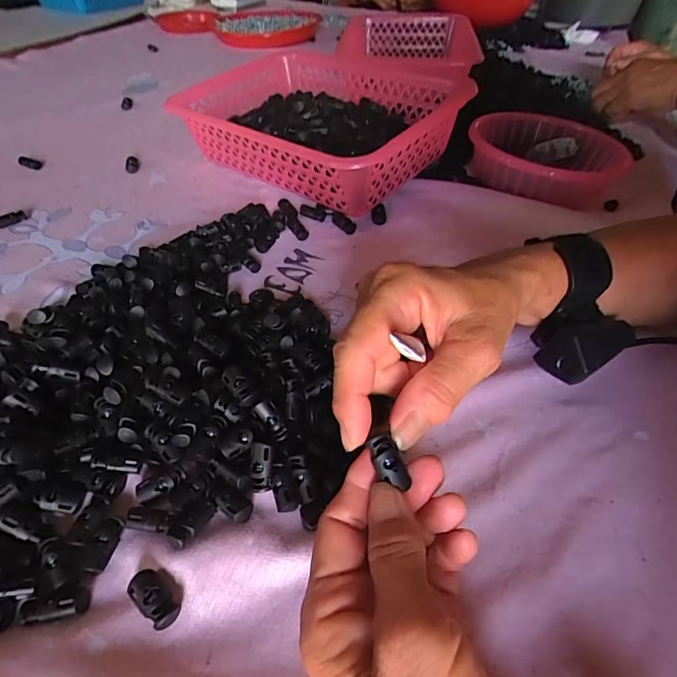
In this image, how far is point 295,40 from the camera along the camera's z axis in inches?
36.27

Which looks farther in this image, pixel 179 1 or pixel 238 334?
pixel 179 1

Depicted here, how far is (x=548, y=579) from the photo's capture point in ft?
0.738

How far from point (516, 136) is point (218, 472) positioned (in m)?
0.522

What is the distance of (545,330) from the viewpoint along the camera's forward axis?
11.72 inches

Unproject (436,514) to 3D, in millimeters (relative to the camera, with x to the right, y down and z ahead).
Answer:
(44, 78, 196)

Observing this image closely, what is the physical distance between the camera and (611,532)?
0.241 m

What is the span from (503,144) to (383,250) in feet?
0.838

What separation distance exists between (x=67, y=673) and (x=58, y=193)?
0.466 m

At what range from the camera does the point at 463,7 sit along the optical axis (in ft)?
2.686

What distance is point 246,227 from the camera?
1.423 feet

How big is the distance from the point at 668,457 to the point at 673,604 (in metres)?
0.089

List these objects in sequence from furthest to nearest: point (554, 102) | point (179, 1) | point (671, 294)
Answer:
point (179, 1)
point (554, 102)
point (671, 294)

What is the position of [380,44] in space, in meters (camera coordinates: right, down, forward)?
(0.078, -0.545, 0.812)

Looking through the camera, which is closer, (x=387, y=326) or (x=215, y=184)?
(x=387, y=326)

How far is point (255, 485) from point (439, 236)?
11.73 inches

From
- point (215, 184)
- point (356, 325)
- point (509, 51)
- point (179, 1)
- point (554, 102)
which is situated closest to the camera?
point (356, 325)

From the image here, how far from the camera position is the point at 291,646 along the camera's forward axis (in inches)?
8.05

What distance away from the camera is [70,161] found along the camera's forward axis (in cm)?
53.2

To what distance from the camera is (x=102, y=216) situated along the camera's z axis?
45.3 cm

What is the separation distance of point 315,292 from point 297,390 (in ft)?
0.389

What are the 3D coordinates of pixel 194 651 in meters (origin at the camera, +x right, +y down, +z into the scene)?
(-0.066, 0.143, 0.201)

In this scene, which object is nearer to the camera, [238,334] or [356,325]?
[356,325]
